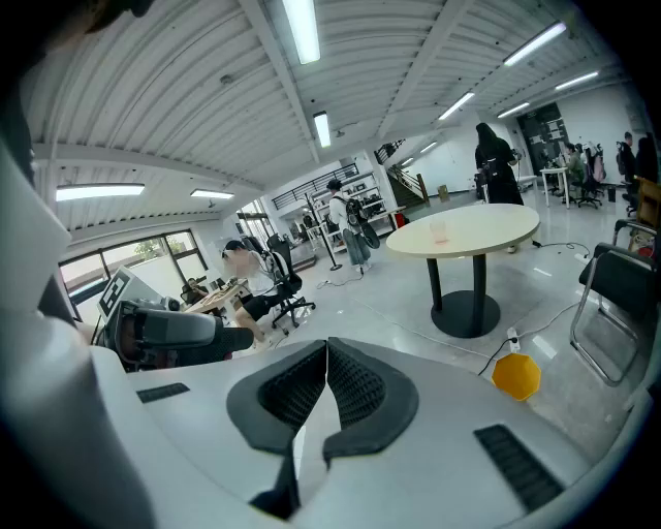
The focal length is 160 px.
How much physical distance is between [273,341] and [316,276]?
1.850m

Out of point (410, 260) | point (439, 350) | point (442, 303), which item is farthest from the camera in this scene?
point (410, 260)

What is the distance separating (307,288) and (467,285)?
8.269 ft

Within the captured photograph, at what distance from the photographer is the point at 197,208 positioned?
3639 millimetres

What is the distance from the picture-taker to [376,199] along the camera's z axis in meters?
4.358

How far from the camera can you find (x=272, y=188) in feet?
15.117

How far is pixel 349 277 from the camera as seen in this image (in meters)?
2.741

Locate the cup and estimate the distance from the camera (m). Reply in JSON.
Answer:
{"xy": [439, 231], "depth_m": 0.648}

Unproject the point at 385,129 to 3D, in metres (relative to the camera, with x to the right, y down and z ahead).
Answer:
(1.539, -3.464, 3.265)

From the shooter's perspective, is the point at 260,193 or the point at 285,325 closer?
the point at 285,325

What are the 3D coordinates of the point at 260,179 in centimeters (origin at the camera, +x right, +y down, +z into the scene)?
(-194.9, -237.4, 405.1)

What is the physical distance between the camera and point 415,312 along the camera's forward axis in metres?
1.327

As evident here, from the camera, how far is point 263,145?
253.0cm

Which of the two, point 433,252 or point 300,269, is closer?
point 433,252

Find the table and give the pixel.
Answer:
[485, 229]

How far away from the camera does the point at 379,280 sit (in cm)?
220.2

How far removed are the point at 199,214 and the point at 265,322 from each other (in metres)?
4.269

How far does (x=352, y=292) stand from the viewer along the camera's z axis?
7.203 feet

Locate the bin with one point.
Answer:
[515,376]

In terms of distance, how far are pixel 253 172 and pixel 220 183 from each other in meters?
0.881
